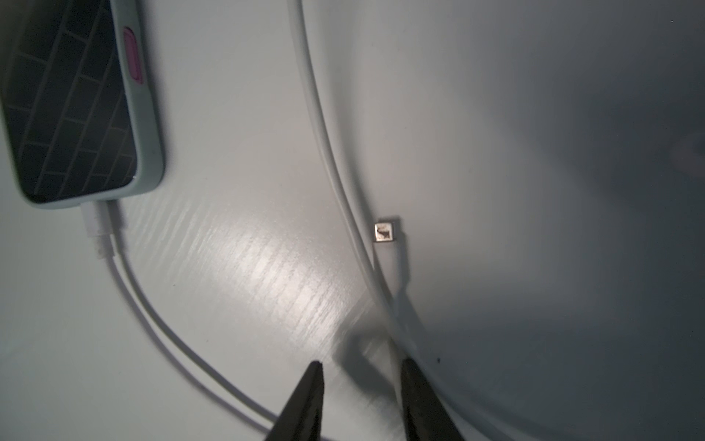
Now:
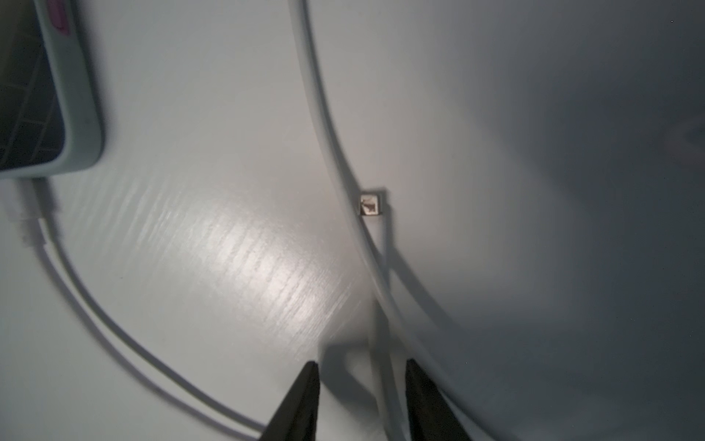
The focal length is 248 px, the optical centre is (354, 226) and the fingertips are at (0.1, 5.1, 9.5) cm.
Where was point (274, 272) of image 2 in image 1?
[305, 279]
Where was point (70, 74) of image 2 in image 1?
[142, 113]
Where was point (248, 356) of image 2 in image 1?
[281, 357]
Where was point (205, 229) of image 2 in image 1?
[246, 241]
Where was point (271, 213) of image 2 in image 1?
[304, 226]
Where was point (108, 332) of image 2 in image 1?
[162, 334]
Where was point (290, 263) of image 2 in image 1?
[321, 271]
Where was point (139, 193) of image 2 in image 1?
[192, 211]
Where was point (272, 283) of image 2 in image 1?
[304, 290]
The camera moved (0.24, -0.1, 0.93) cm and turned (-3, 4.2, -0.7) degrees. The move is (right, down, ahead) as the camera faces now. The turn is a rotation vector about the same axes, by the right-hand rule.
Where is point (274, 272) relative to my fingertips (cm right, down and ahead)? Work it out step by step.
Match in image 1: (305, 279)
Lens distortion: small
Without the rotation = (305, 279) rotated by (3, -4.2, 0.7) degrees = (286, 266)
Disparity in x = 286 - 274 = 12 px
Pixels from centre = 286 - 354 = -68 px
Depth = (focal length * move right - pixels from centre * move ahead) / disparity = (248 * 0.24 - (-68) * 0.93) / 12 = (59.52 - (-63.24)) / 12 = 122.76 / 12 = 10.2 cm
Right of the camera = (x - centre x) * depth / focal length = (274 - 354) * 10.2 / 248 = -3.3 cm
Down from the camera = (y - centre y) * depth / focal length = (272 - 226) * 10.2 / 248 = 1.9 cm
Offset = (right, down, depth) - fingertips = (-3.3, 1.9, 10.2) - (0.1, 5.1, 9.5) = (-3.4, -3.2, 0.7) cm
Between the fingers? no
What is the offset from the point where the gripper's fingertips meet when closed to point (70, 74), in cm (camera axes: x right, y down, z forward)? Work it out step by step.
Match in image 1: (142, 113)
Lens distortion: small
Without the rotation = (142, 113) rotated by (3, -4.2, 0.7) degrees = (103, 85)
Disparity in x = 103 - 70 = 33 px
Pixels from centre = 103 - 354 = -251 px
Depth = (focal length * move right - pixels from centre * move ahead) / disparity = (248 * 0.24 - (-251) * 0.93) / 33 = (59.52 - (-233.43)) / 33 = 292.95 / 33 = 8.9 cm
Right of the camera ~ -10.2 cm
Down from the camera ~ -5.1 cm
Offset = (right, down, depth) - fingertips = (-10.2, -5.1, 8.9) - (0.1, 5.1, 9.5) = (-10.3, -10.2, -0.6) cm
Between the fingers? no
